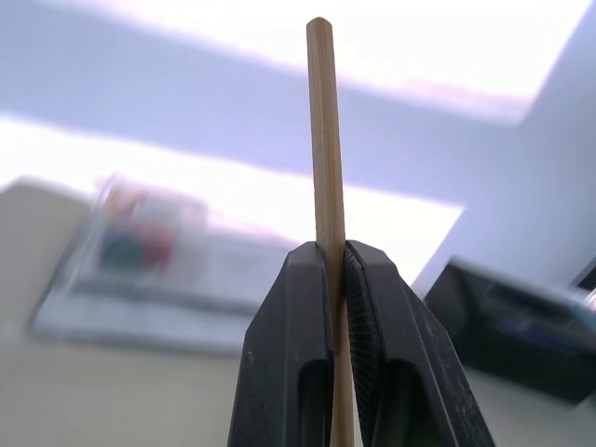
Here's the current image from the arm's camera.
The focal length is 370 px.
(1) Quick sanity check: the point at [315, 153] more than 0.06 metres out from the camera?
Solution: Yes
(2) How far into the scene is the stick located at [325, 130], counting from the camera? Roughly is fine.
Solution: About 0.10 metres
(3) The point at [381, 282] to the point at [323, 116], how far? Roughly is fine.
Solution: About 0.05 metres
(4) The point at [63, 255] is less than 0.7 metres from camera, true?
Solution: Yes
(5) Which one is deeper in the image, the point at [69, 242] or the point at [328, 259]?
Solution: The point at [69, 242]
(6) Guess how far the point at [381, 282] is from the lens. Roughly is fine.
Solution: About 0.07 metres
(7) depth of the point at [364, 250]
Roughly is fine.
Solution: About 0.09 metres
